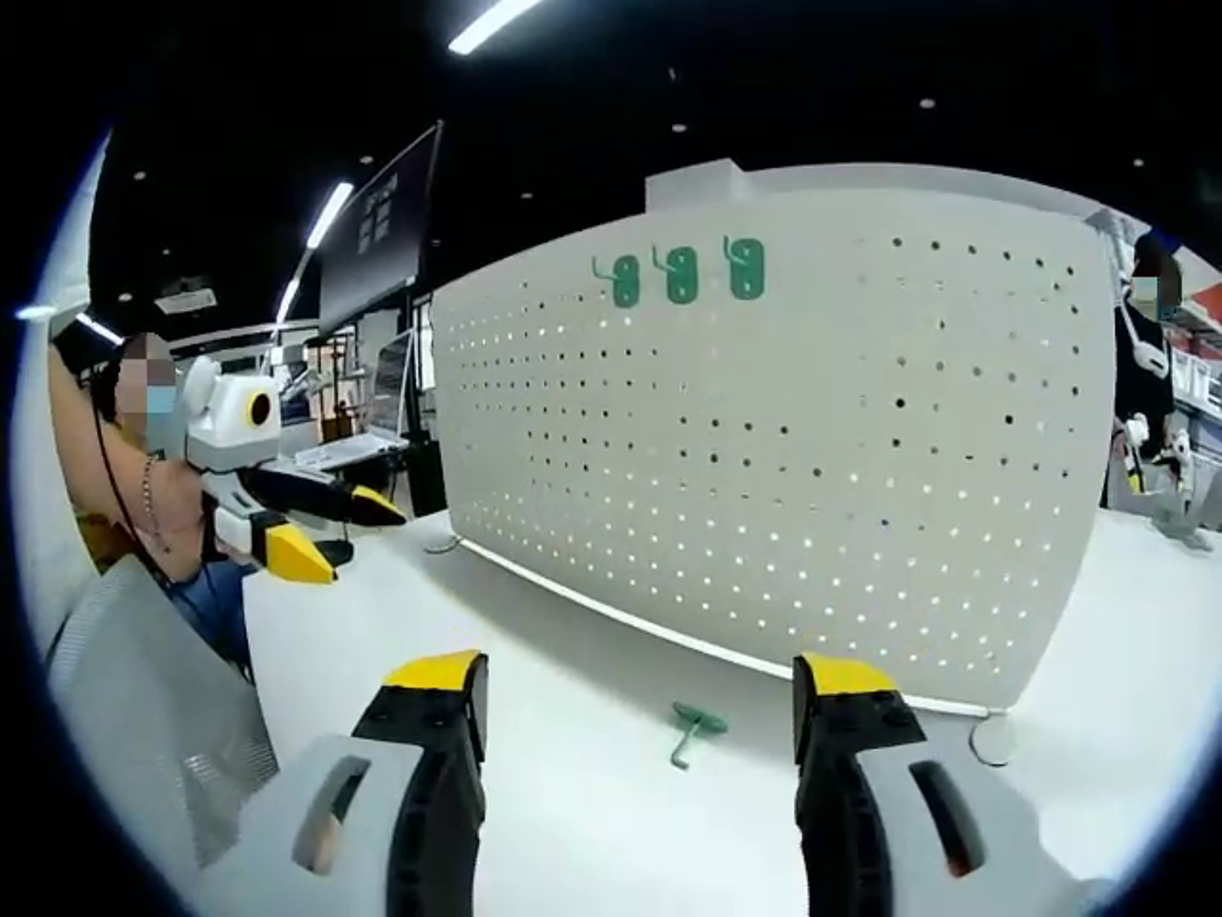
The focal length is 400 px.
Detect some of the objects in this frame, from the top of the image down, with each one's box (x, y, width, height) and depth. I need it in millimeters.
- black monitor: [319, 124, 122, 214], 637 mm
- white pegboard: [433, 189, 680, 520], 224 mm
- green hook: [722, 235, 44, 65], 244 mm
- green hook: [651, 245, 48, 61], 273 mm
- green hook: [592, 254, 50, 54], 304 mm
- black monitor: [367, 332, 47, 105], 829 mm
- green hook: [670, 701, 57, 69], 251 mm

